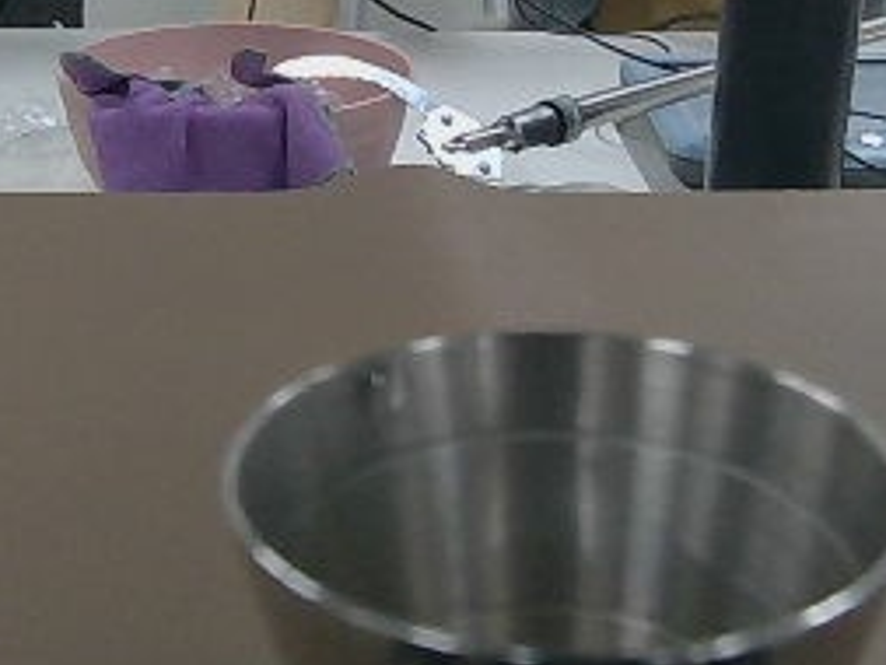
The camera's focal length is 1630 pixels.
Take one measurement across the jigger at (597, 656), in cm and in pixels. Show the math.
Real size ≈ 6.0 cm
Opposite edges: (281, 656), (856, 656)
Size in the image = 856 - 281 = 575 px
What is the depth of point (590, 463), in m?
0.21
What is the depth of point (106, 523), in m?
0.44
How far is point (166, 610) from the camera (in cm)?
39.9
